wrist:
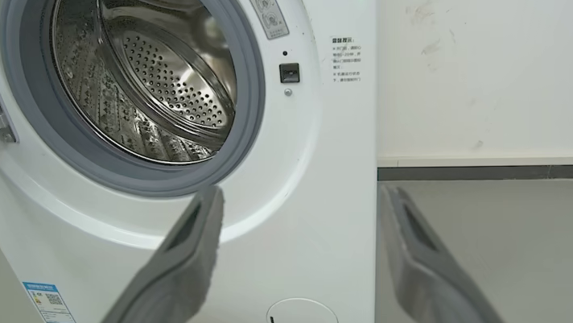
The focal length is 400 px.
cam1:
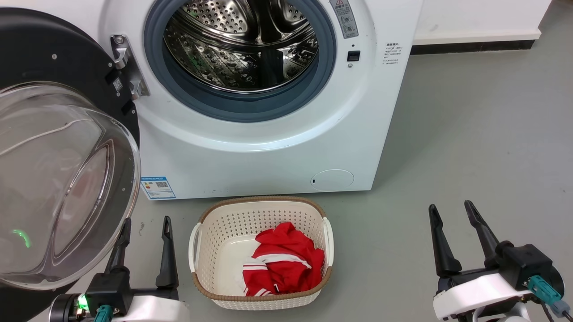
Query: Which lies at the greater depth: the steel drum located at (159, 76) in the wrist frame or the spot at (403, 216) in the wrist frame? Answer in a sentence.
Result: The farther one is the steel drum located at (159, 76) in the wrist frame.
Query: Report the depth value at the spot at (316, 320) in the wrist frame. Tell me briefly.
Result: Around 61.8 centimetres.
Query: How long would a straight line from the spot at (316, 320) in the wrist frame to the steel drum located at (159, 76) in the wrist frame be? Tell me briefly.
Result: About 57.6 centimetres apart.
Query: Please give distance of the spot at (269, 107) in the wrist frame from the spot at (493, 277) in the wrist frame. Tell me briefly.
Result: Best guess: 61.3 centimetres.
